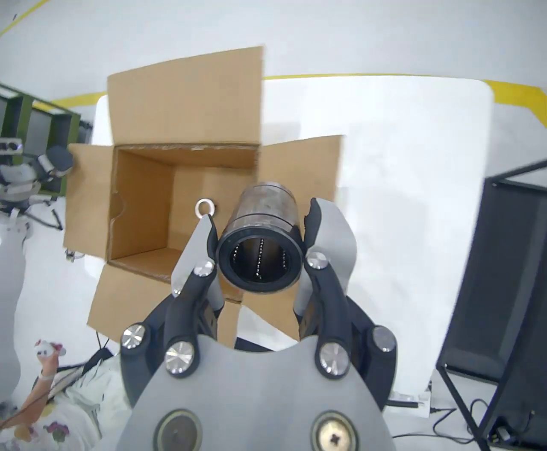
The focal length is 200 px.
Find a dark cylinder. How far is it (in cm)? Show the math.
Position in the image: (259, 251)
Endpoints: (259, 183), (259, 292)
Size in pixels = 292 - 183 = 109 px
Physical size ~ 7.1 cm
Distance = focal length * physical size / size in pixels = 200 * 7.1 / 109 = 13.0 cm
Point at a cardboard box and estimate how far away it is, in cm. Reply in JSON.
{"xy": [185, 119], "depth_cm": 30.4}
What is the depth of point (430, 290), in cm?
35.6
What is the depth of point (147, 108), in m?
0.323
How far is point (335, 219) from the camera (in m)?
0.106
